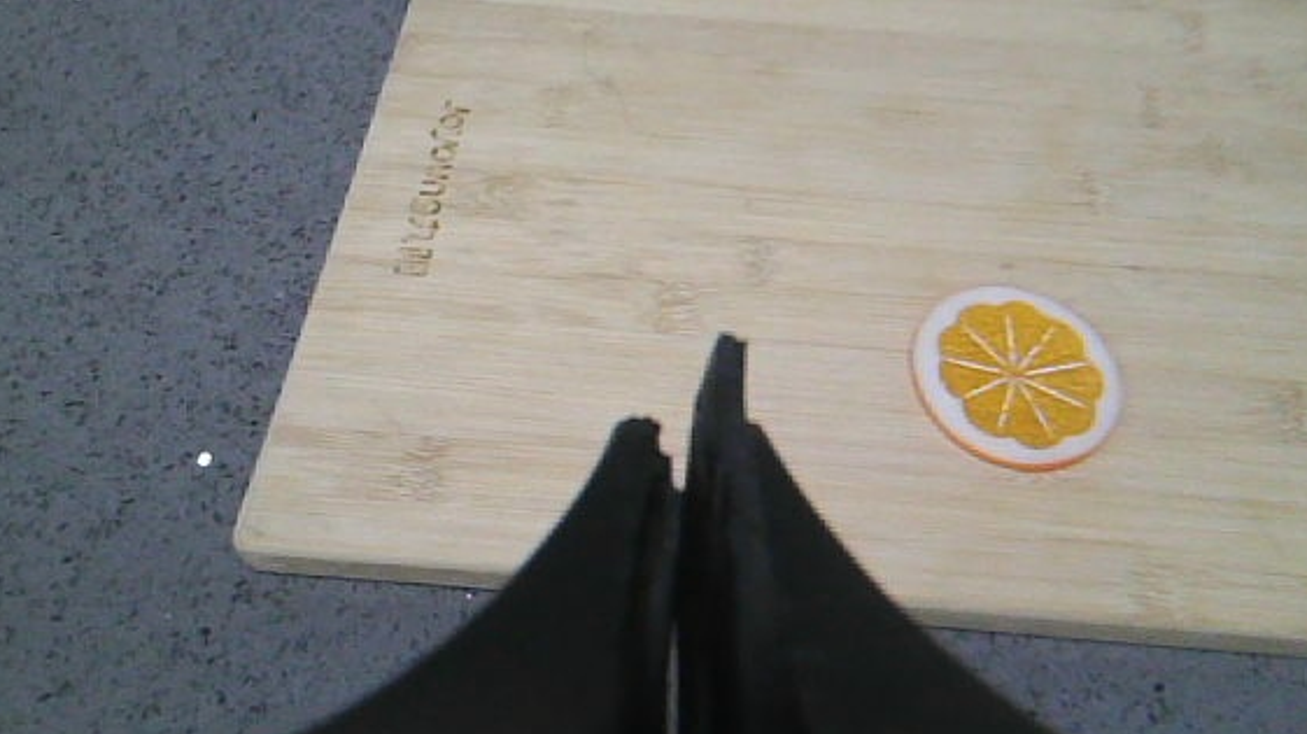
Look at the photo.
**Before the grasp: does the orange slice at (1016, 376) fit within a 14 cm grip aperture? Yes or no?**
Yes.

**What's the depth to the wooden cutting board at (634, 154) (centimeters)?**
Approximately 36.9 cm.

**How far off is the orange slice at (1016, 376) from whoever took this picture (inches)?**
Its depth is about 12.6 in.

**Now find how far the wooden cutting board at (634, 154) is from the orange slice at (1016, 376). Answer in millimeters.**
They're about 137 mm apart.

